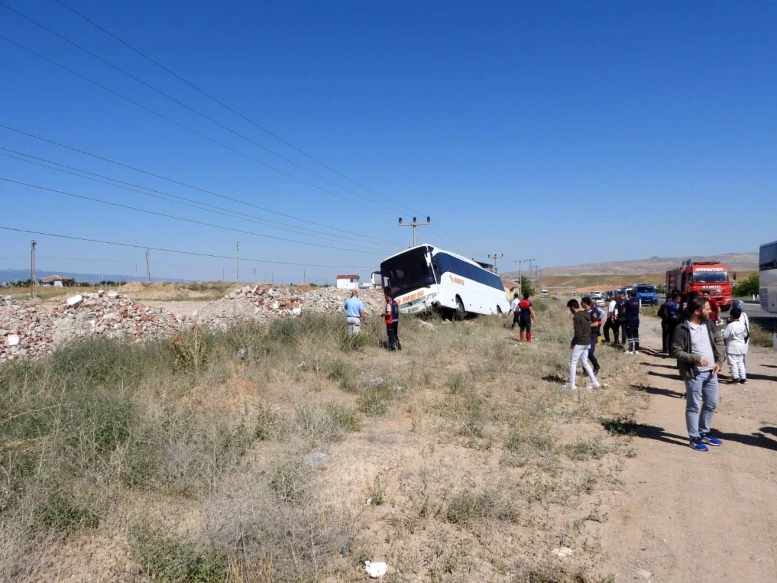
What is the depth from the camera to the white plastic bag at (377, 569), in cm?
368.2
